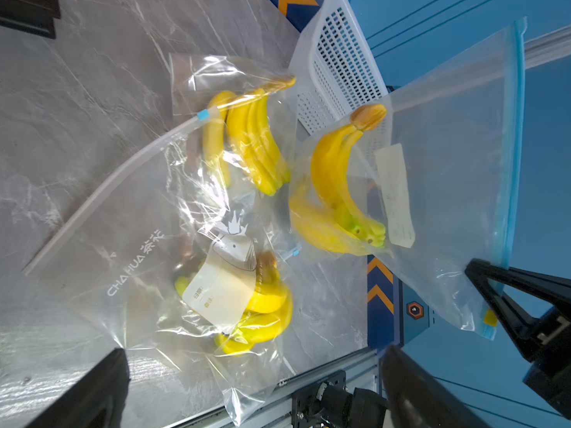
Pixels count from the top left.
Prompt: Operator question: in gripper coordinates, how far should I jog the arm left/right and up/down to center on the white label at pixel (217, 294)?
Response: The alignment correction needed for the white label at pixel (217, 294) in the gripper's own frame is 4.5 cm left and 12.2 cm down.

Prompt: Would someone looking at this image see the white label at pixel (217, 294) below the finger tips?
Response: No.

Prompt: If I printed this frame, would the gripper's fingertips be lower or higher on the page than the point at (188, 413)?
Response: In the frame, the gripper's fingertips appear higher than the point at (188, 413).

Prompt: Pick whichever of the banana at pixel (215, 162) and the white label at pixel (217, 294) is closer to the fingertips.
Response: Of the two candidates, the banana at pixel (215, 162) and the white label at pixel (217, 294), the one nearest the TCP is the white label.

